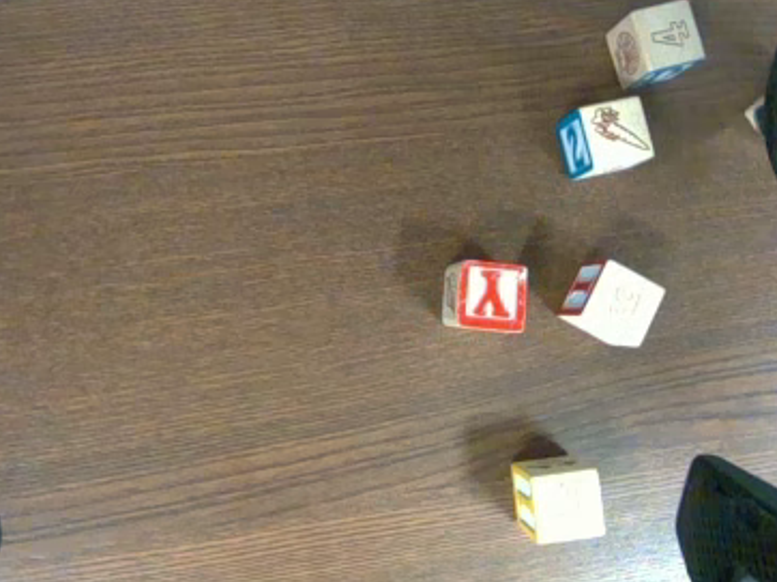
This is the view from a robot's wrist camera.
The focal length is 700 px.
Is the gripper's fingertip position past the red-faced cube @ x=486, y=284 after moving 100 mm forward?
no
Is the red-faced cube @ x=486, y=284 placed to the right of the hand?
yes
